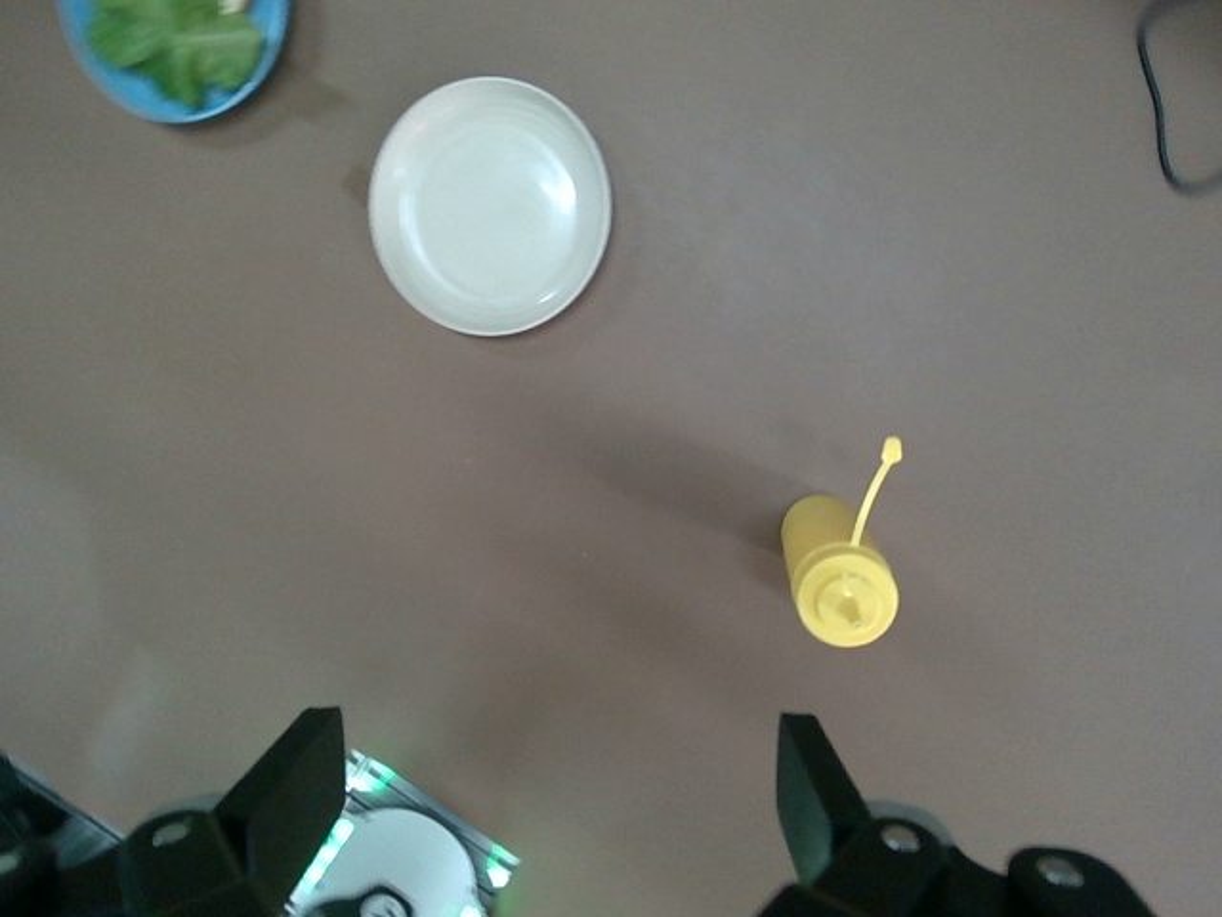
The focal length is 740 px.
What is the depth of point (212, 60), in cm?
59.7
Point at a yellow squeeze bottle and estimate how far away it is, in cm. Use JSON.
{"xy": [841, 575], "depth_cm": 45.6}
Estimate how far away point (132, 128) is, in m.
0.651
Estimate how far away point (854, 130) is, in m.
0.560
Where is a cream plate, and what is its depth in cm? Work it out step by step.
Pixel: (491, 203)
Endpoints: (489, 77), (489, 337)
Apparent size = 337 - 77 = 260 px
Actual size: about 20.2 cm
Depth = focal length * actual size / apparent size = 740 * 20.2 / 260 = 57.5 cm
